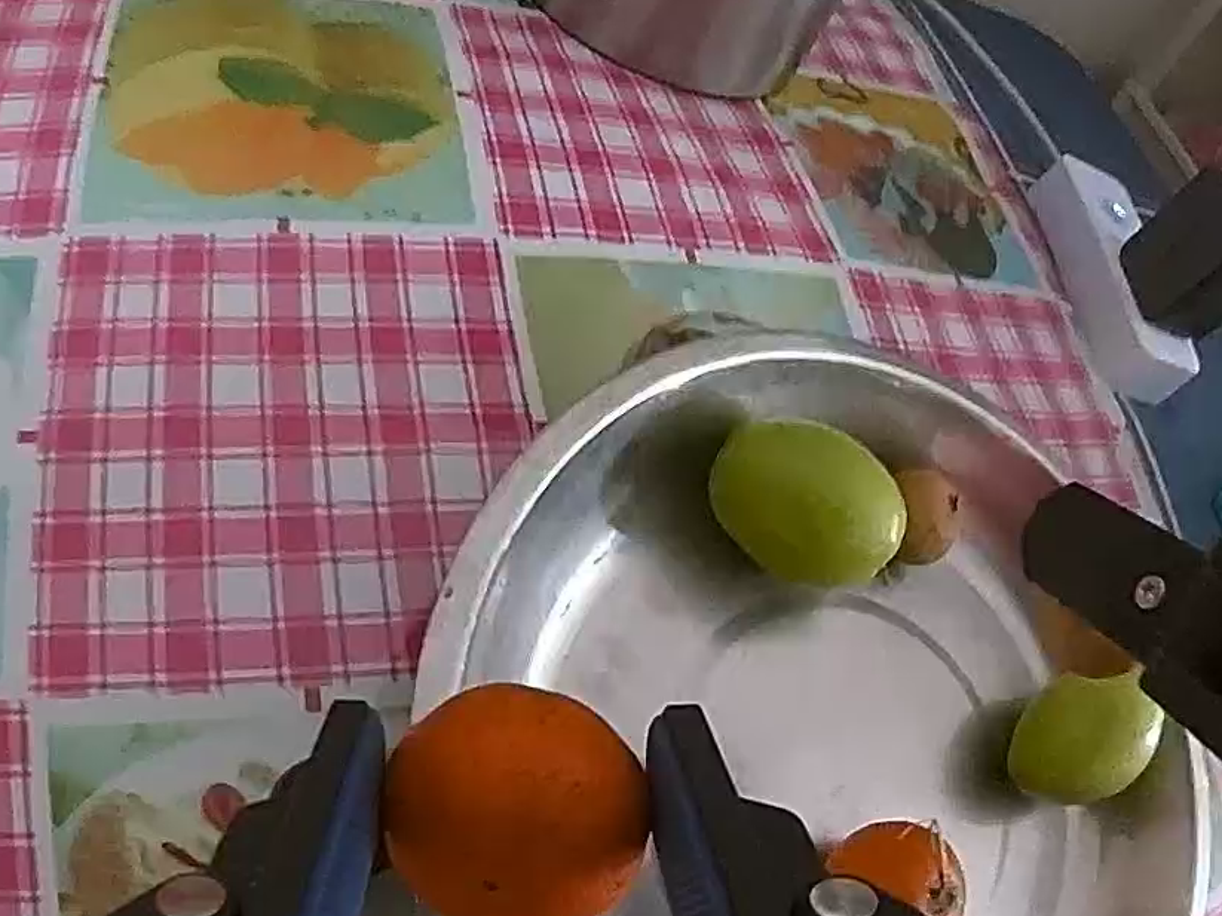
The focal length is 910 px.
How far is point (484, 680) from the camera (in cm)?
17.3
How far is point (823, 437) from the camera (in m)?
0.209
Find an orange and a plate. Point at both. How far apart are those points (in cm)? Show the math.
Orange: at (517, 812), depth ≈ 10.0 cm
Plate: at (600, 584), depth ≈ 20.9 cm
Offset in the image plane ≈ 2.5 cm
Depth offset = 20.9 - 10.0 = 10.9 cm
Straight-line distance = √(offset in the image plane² + depth offset²) = √(2.5² + 10.9²) = 11.2 cm
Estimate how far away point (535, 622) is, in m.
0.195
